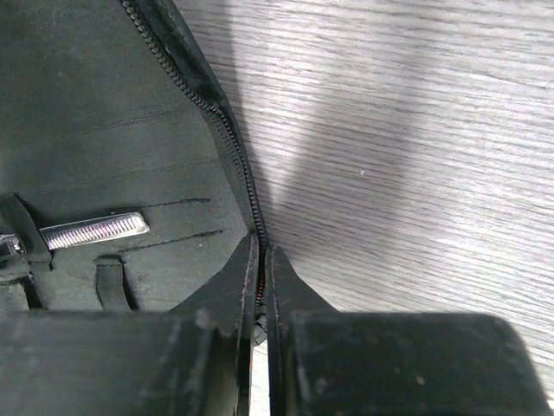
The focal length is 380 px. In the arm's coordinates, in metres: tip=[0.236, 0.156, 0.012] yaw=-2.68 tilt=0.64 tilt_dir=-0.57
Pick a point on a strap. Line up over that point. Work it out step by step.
Strap: pixel (111, 285)
Where the gripper would land: (263, 251)
Gap right in the picture ≈ -0.076 m
Gap up in the picture ≈ -0.030 m
Picture right, in the arm's axes = (cos(yaw), sin(yaw)) = (cos(-2.68), sin(-2.68)) = (-0.895, -0.445)
Picture up, in the arm's axes = (-sin(yaw), cos(yaw)) = (0.445, -0.895)
Move = gap right × picture right + gap up × picture up = -0.076 × (-0.895, -0.445) + (-0.030) × (0.445, -0.895) = (0.055, 0.061) m
New position = tip + move = (0.236, 0.156) + (0.055, 0.061) = (0.291, 0.217) m
Distance to move = √(0.055² + 0.061²) = 0.082 m
Lined up before the move (within 0.02 m)? 0.082 ≥ 0.02, so no
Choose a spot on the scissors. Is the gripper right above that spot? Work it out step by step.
Scissors: pixel (119, 225)
Where the gripper would land: (263, 251)
Gap right in the picture ≈ -0.065 m
Gap up in the picture ≈ 0.003 m
Picture right, in the arm's axes = (cos(yaw), sin(yaw)) = (cos(-2.68), sin(-2.68)) = (-0.895, -0.445)
Picture up, in the arm's axes = (-sin(yaw), cos(yaw)) = (0.445, -0.895)
Move = gap right × picture right + gap up × picture up = -0.065 × (-0.895, -0.445) + 0.003 × (0.445, -0.895) = (0.060, 0.026) m
New position = tip + move = (0.236, 0.156) + (0.060, 0.026) = (0.296, 0.182) m
Distance to move = √(0.060² + 0.026²) = 0.065 m
Lined up (within 0.02 m)? 0.065 ≥ 0.02, so no
